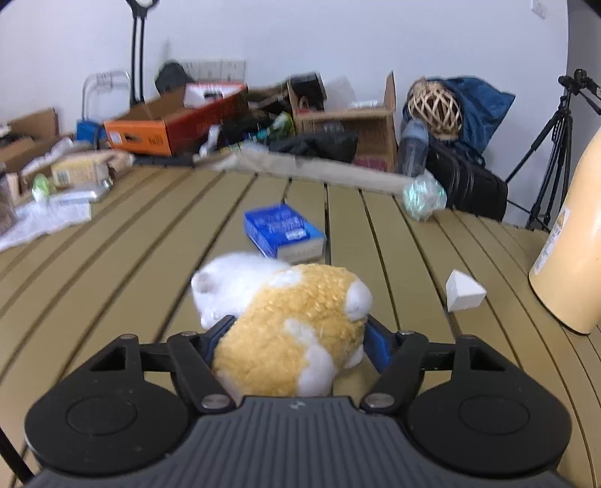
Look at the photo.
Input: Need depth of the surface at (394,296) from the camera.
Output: Approximately 248 millimeters.
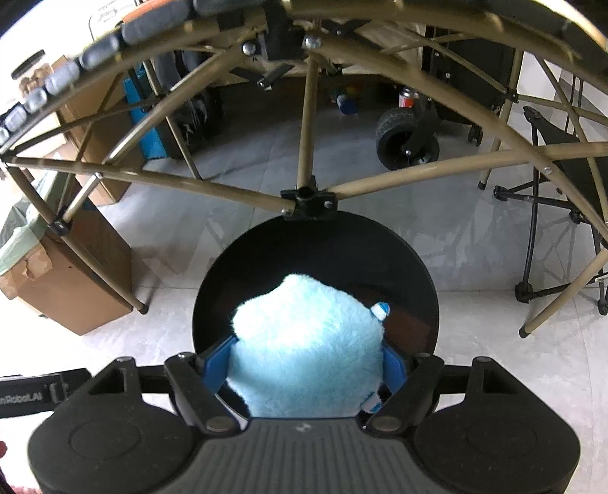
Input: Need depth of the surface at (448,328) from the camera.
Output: Approximately 479 millimeters.
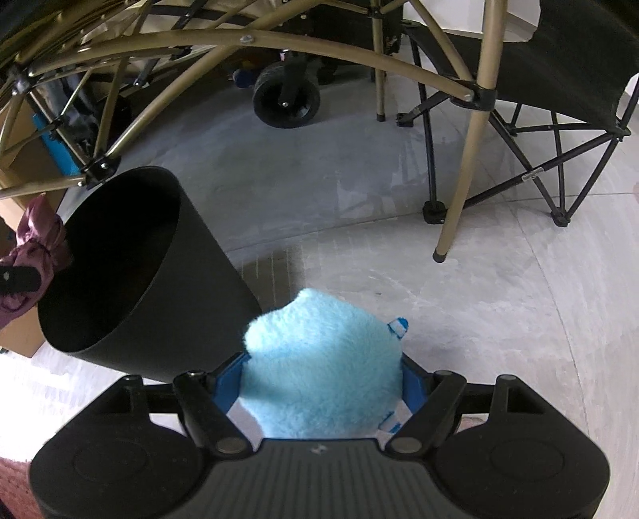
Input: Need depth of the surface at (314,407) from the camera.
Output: Approximately 104 millimeters.
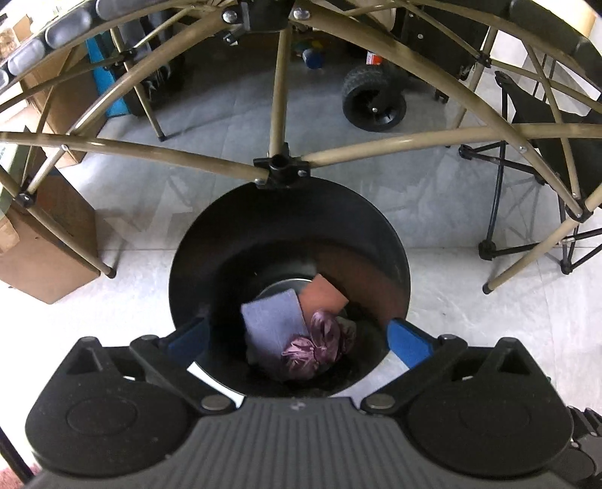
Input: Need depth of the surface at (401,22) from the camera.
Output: Approximately 450 millimeters.
